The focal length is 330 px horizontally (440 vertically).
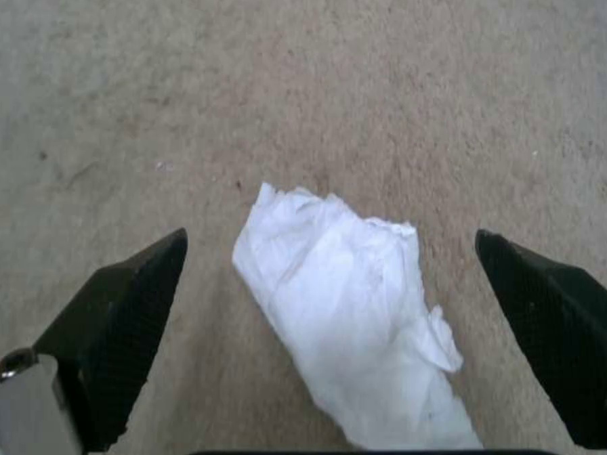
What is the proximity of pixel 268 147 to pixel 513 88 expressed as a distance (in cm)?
18.6

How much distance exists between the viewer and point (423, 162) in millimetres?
199

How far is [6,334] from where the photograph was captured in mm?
137

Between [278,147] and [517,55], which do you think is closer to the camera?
[278,147]

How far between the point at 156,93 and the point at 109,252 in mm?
71

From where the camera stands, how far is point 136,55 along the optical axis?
18.8cm

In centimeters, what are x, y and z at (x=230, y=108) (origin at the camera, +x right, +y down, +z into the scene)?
(-4.1, -5.0, 18.6)

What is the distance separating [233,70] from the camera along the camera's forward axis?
19.7cm

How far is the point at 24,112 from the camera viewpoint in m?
0.167

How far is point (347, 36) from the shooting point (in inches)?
8.85

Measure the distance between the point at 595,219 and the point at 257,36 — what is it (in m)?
0.232

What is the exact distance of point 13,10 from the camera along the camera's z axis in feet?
0.606

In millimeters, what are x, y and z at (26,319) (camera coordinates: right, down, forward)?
(-118, 29, 139)

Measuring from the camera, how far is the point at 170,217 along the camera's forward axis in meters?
0.159

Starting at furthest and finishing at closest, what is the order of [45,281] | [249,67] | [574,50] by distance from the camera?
[574,50] → [249,67] → [45,281]

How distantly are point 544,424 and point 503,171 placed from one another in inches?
4.37

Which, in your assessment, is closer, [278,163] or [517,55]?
[278,163]

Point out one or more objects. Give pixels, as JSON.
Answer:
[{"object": "crumpled white tissue", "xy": [356, 313]}]
